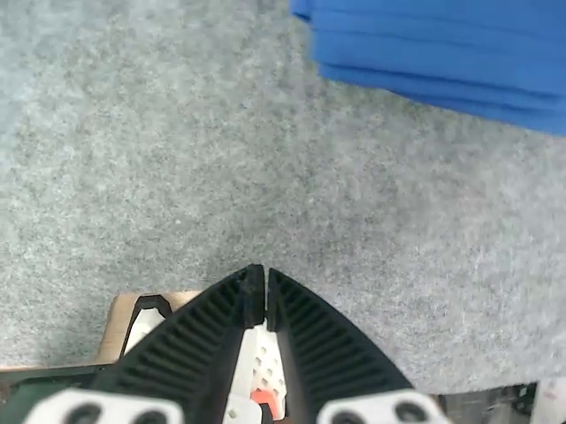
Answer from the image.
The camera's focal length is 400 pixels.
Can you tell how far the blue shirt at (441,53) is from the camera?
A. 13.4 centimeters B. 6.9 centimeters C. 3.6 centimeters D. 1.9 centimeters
A. 13.4 centimeters

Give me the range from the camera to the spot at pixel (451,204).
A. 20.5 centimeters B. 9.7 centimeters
A. 20.5 centimeters

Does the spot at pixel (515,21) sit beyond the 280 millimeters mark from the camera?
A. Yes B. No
B. No

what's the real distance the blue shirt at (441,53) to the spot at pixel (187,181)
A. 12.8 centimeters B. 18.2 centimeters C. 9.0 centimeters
A. 12.8 centimeters

